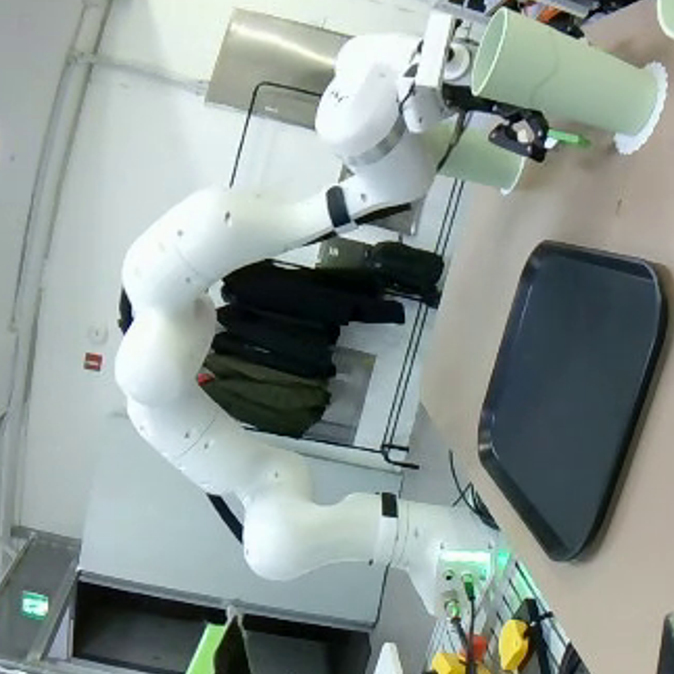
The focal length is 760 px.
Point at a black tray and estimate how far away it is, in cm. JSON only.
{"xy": [583, 341], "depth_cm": 69.1}
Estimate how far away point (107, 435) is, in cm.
427.7
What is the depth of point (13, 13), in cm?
277.9
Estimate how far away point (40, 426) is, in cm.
435.0
